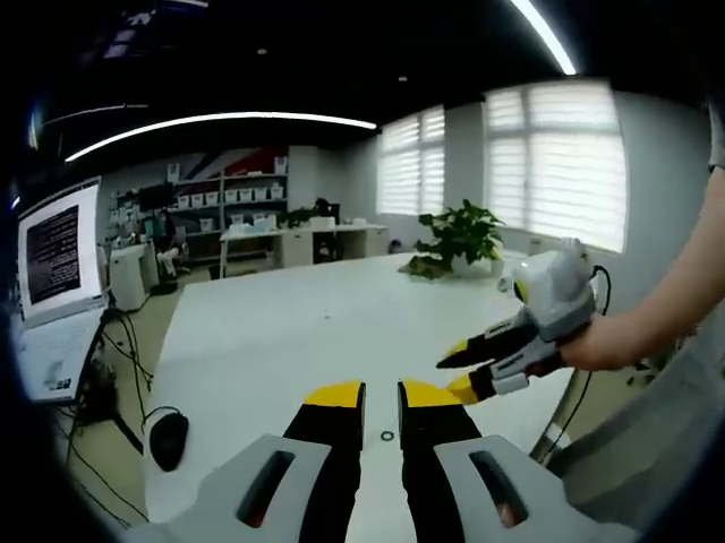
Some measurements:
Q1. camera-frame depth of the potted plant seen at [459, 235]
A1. around 3.2 feet

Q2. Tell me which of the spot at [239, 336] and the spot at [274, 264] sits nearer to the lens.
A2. the spot at [239, 336]

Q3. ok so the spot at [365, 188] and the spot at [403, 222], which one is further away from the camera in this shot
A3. the spot at [365, 188]

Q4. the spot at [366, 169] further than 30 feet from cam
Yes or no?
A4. no

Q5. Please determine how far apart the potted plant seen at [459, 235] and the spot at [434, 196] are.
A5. around 9.0 feet

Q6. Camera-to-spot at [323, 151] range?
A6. around 17.5 feet

